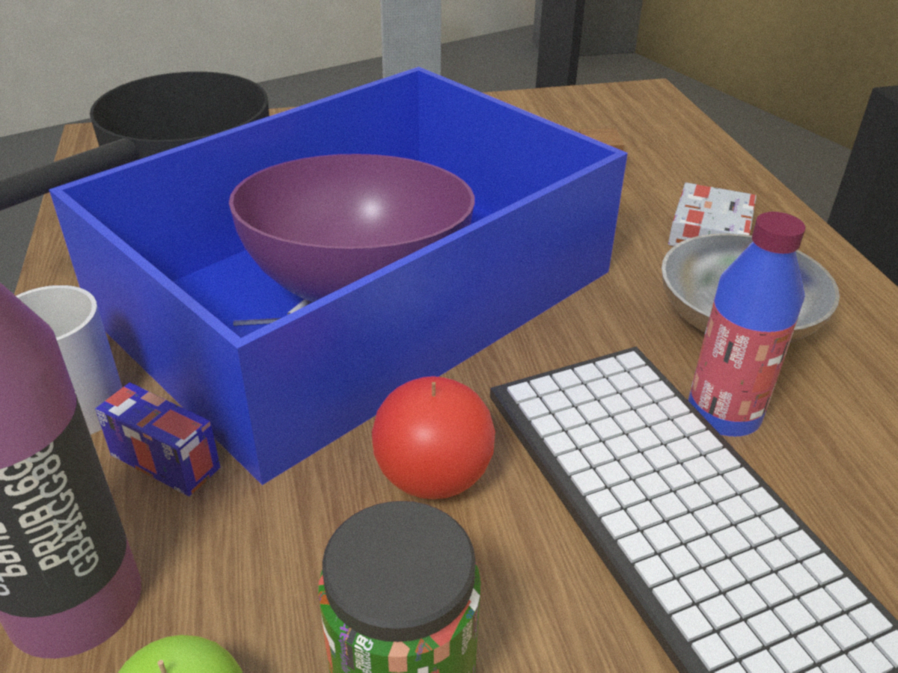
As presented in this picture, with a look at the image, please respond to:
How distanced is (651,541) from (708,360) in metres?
0.145

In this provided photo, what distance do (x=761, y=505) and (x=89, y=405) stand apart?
461mm

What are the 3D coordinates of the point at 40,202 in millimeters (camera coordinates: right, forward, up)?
(-1310, 2697, 430)

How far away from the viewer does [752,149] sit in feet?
10.079

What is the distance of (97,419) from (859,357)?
0.594 meters

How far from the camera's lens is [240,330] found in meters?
0.698

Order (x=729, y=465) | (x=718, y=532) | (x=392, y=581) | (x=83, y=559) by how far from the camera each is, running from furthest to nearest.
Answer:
(x=729, y=465), (x=718, y=532), (x=83, y=559), (x=392, y=581)

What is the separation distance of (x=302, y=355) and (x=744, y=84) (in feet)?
10.761

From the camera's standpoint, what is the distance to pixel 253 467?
1.867 feet

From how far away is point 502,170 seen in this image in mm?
815

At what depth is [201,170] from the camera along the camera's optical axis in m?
0.720

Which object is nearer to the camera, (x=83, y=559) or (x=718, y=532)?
(x=83, y=559)

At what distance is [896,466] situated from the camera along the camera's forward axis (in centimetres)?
59.3

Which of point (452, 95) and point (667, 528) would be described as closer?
point (667, 528)

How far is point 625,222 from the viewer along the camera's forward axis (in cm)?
85.0

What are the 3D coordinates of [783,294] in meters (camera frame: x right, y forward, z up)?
(0.215, 0.541, 0.027)

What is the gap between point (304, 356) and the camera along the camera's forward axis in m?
0.541
